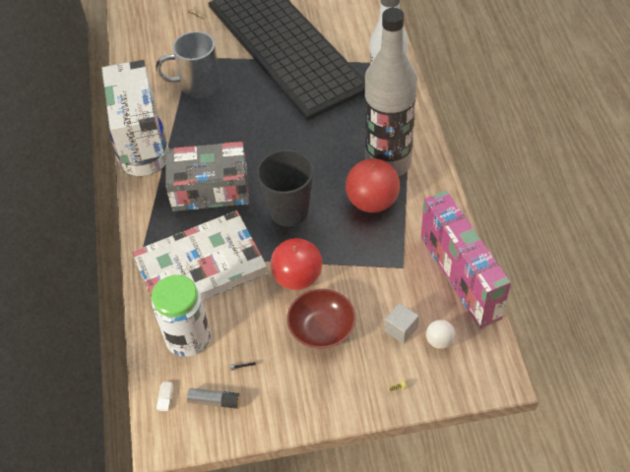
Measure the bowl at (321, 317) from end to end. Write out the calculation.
Physical size ≈ 9.2 cm
Opposite edges: (299, 340), (344, 295)
Size in pixels = √((344 - 299)² + (340 - 295)²) = 64 px
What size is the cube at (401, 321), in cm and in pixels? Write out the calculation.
Physical size ≈ 4.4 cm
Opposite edges: (392, 336), (410, 310)
Size in pixels = √((410 - 392)² + (336 - 310)²) = 32 px
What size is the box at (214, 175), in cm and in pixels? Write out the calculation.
Physical size ≈ 12.3 cm
Opposite edges: (166, 180), (246, 172)
Size in pixels = √((246 - 166)² + (180 - 172)²) = 80 px
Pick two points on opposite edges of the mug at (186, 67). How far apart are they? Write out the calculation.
Physical size ≈ 10.4 cm
Opposite edges: (181, 35), (192, 96)
Size in pixels = √((192 - 181)² + (96 - 35)²) = 62 px
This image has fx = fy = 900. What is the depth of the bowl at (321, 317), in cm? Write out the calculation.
Depth = focal length × physical size / size in pixels = 900 × 9.2 / 64 = 129.4 cm
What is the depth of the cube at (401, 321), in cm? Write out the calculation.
Depth = focal length × physical size / size in pixels = 900 × 4.4 / 32 = 123.8 cm
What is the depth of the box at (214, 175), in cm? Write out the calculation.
Depth = focal length × physical size / size in pixels = 900 × 12.3 / 80 = 138.4 cm
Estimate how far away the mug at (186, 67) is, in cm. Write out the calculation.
Depth = focal length × physical size / size in pixels = 900 × 10.4 / 62 = 151.0 cm
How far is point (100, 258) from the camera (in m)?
2.330
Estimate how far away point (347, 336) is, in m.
1.244
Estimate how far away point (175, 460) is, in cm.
117.9
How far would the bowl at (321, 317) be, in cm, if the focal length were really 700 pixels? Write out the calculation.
Depth = focal length × physical size / size in pixels = 700 × 9.2 / 64 = 100.6 cm
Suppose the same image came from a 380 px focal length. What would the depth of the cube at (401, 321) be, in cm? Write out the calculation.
Depth = focal length × physical size / size in pixels = 380 × 4.4 / 32 = 52.3 cm
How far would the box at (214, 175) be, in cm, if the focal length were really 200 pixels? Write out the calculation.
Depth = focal length × physical size / size in pixels = 200 × 12.3 / 80 = 30.8 cm
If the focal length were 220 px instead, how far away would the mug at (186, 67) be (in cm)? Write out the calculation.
Depth = focal length × physical size / size in pixels = 220 × 10.4 / 62 = 36.9 cm
